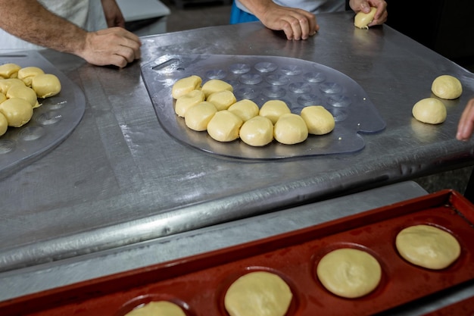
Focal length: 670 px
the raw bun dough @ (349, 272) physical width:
84 mm
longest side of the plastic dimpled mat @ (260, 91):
440 mm
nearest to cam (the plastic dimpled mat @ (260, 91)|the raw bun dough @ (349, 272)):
the raw bun dough
